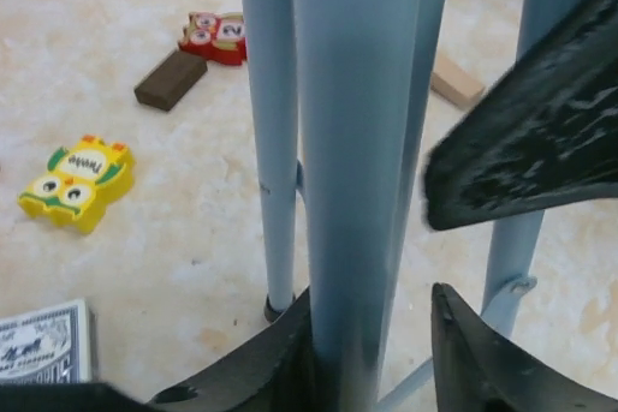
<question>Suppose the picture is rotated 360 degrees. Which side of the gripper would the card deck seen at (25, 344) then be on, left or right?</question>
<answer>left</answer>
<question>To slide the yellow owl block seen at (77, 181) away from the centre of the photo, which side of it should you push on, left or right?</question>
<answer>right</answer>
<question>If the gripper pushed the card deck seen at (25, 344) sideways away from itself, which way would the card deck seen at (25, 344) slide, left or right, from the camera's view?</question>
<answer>left</answer>
